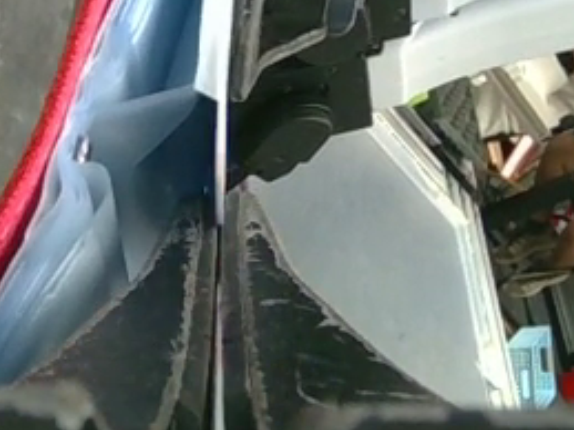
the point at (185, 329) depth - 92 mm
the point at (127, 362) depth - 84 mm
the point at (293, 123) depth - 417 mm
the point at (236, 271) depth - 107 mm
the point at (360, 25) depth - 361 mm
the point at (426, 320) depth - 801 mm
